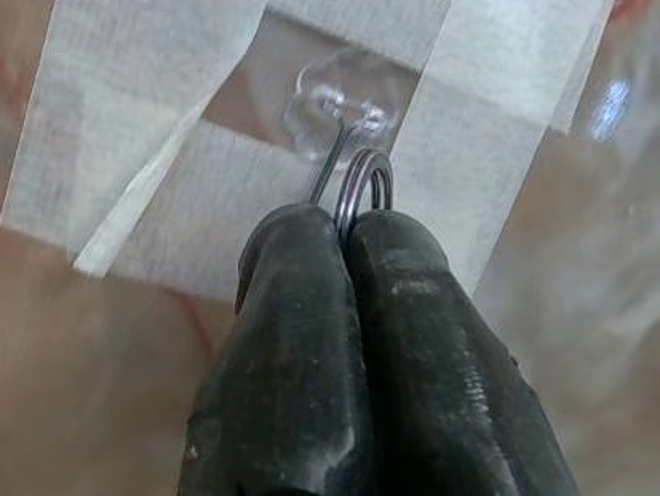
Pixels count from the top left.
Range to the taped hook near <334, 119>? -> The range from the camera to the taped hook near <334, 119> is 126 mm.
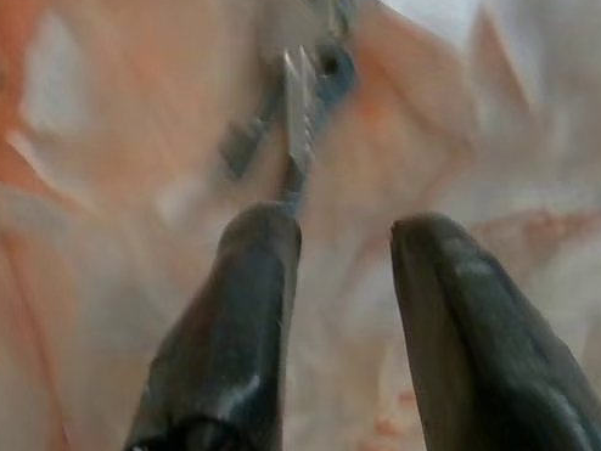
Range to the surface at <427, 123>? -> The range from the camera to the surface at <427, 123> is 168 mm.
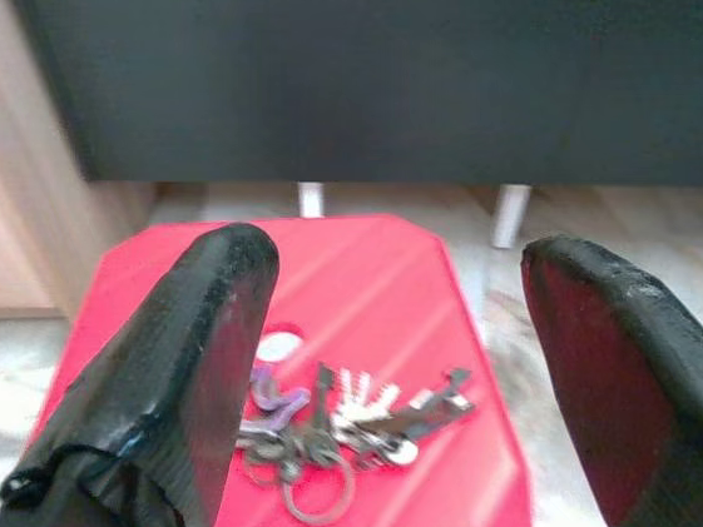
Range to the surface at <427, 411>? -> The range from the camera to the surface at <427, 411> is 279 mm.
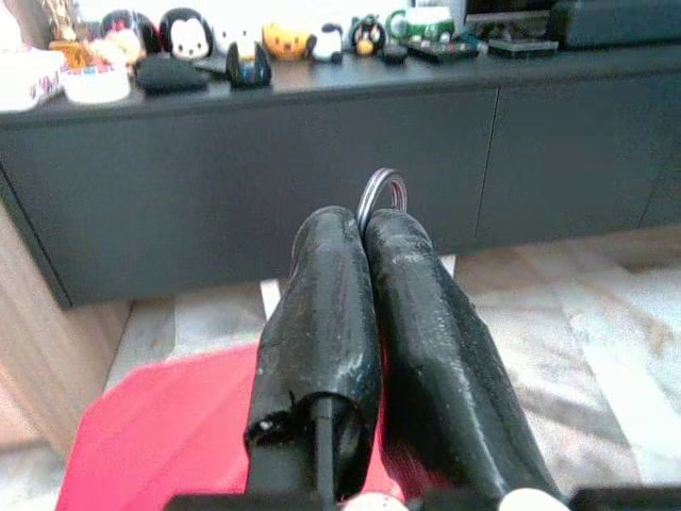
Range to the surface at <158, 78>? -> The range from the camera to the surface at <158, 78> is 655 mm.
